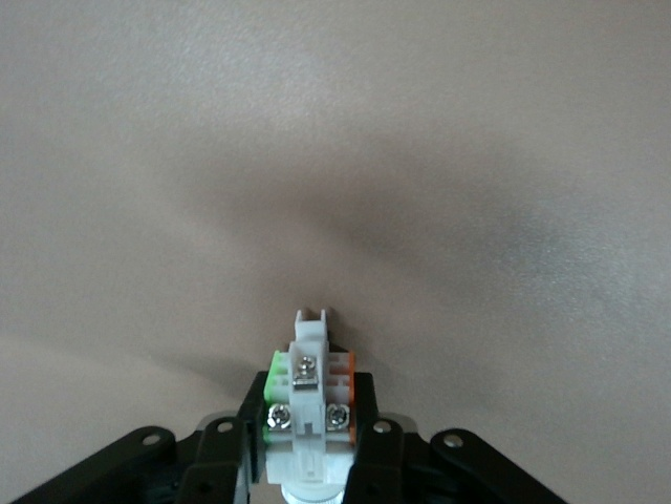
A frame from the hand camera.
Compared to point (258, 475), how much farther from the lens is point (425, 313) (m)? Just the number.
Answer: 0.032
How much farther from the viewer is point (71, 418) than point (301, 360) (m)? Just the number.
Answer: 0.038
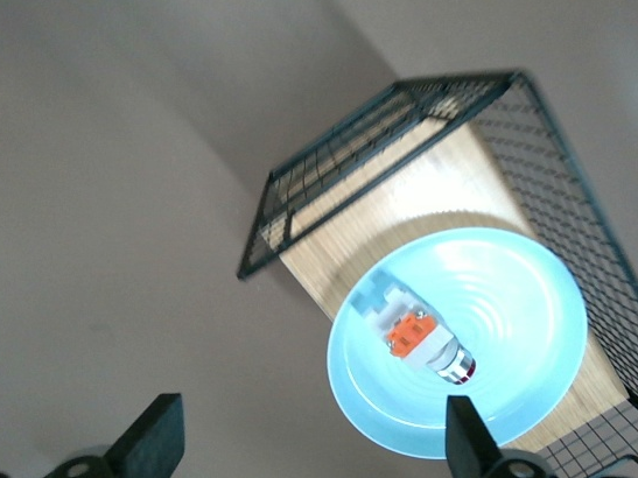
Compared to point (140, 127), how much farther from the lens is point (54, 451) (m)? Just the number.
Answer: 0.106
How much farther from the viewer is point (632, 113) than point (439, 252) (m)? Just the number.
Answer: 0.132
